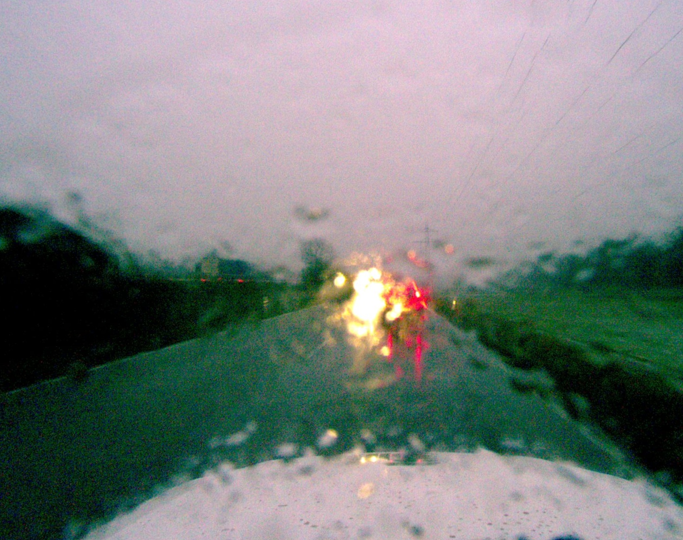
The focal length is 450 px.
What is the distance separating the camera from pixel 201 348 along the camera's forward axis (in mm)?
11927

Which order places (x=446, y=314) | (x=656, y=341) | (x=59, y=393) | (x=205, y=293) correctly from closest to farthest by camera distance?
(x=59, y=393)
(x=446, y=314)
(x=656, y=341)
(x=205, y=293)

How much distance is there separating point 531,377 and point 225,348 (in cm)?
735

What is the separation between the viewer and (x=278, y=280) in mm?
23623

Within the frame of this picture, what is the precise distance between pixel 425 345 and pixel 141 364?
10425 mm

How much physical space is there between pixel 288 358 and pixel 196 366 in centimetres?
175

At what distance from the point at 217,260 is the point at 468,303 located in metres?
51.4

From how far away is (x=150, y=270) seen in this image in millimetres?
21227

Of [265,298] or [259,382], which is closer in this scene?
[259,382]

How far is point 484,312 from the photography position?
18.0 meters

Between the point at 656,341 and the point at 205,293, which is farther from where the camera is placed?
the point at 205,293

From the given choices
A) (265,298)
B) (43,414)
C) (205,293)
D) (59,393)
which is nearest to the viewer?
(43,414)

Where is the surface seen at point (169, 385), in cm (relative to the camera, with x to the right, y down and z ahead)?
(-264, 180, 742)

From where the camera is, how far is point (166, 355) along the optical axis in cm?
1058

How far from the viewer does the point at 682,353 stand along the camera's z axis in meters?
23.5

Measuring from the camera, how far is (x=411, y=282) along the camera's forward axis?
56.9 ft

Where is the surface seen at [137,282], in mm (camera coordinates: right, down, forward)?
(-8274, 536, 19818)

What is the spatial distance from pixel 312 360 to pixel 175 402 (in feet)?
11.3

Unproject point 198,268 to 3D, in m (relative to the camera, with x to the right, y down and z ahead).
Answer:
(-19.96, -0.15, 67.88)

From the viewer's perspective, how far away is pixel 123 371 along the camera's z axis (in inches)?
349

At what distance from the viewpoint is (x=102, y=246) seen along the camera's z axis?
18.3 m

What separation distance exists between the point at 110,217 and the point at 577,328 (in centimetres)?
3663

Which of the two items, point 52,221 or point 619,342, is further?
point 619,342
